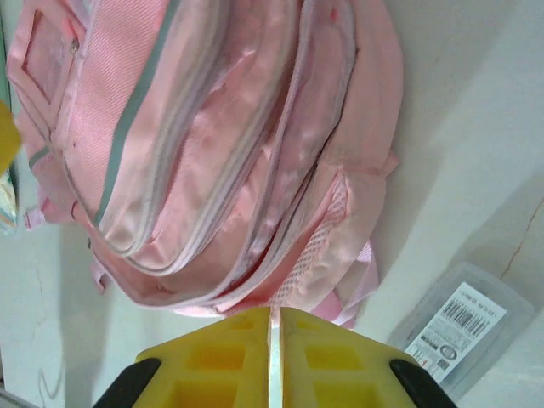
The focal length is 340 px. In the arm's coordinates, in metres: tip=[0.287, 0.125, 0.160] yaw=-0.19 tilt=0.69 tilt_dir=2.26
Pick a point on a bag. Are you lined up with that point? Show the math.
Bag: pixel (221, 144)
Where the gripper would land if lowered vertically: (394, 246)
Gap right in the image: about -0.079 m
Gap up in the image: about 0.062 m
Image right, in the arm's axes = (cos(yaw), sin(yaw)) = (cos(-0.19), sin(-0.19)) = (0.982, -0.189)
Image up, in the arm's axes = (-sin(yaw), cos(yaw)) = (0.189, 0.982)
Move = gap right * image right + gap up * image up = -0.079 * (0.982, -0.189) + 0.062 * (0.189, 0.982) = (-0.066, 0.076) m
Target = tip + move = (0.287, 0.125) + (-0.066, 0.076) = (0.221, 0.201) m
Length of the move = sqrt((-0.066)^2 + 0.076^2) = 0.101 m
Lined up (within 0.02 m)? 0.101 >= 0.02, so no
